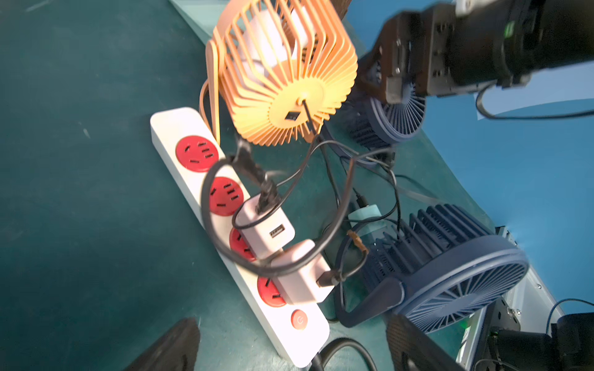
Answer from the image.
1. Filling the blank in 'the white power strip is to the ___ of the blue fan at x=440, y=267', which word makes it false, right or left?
right
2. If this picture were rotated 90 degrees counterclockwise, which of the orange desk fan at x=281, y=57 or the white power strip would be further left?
the orange desk fan
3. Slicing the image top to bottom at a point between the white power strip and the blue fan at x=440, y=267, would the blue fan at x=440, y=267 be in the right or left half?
right
